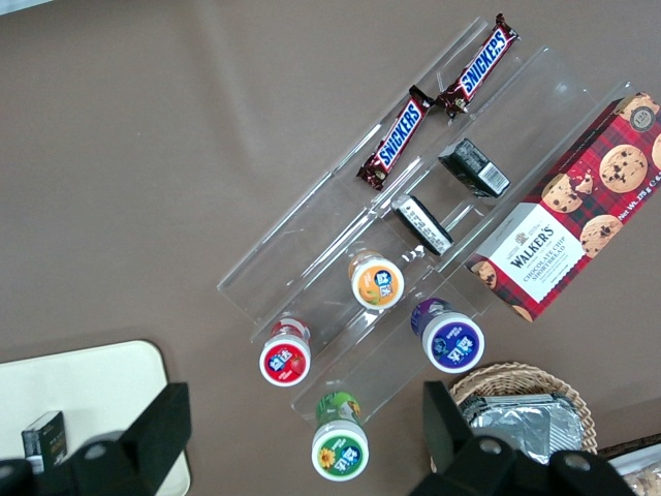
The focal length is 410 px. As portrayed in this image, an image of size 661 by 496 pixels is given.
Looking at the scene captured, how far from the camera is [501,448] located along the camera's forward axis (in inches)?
3.91

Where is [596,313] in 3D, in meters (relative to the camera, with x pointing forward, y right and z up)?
(0.585, 0.368, -0.097)

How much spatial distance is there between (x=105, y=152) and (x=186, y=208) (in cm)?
12.4

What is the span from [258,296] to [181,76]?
307 millimetres

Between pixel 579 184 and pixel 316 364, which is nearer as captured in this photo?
pixel 579 184

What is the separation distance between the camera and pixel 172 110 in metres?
0.54

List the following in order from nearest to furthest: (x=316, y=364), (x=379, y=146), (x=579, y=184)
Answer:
(x=579, y=184), (x=379, y=146), (x=316, y=364)

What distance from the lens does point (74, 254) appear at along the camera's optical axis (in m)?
0.55

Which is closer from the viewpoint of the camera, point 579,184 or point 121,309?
point 579,184

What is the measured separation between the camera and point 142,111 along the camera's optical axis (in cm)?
53.8

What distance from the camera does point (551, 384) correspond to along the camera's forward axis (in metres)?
0.55

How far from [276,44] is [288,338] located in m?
0.38

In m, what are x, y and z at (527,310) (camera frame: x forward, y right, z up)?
(0.405, 0.188, -0.065)

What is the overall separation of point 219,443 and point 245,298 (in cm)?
21.7

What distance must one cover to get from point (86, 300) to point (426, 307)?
454mm

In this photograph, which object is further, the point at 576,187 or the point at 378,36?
the point at 378,36

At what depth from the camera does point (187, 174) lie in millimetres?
549

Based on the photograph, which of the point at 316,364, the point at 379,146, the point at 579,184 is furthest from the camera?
the point at 316,364

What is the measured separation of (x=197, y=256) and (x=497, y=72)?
1.537 feet

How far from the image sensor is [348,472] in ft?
1.30

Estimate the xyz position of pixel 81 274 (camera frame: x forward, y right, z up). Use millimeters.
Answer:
(557, -345, -40)

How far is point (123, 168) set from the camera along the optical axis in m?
0.54

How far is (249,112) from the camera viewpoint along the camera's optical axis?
54.4cm
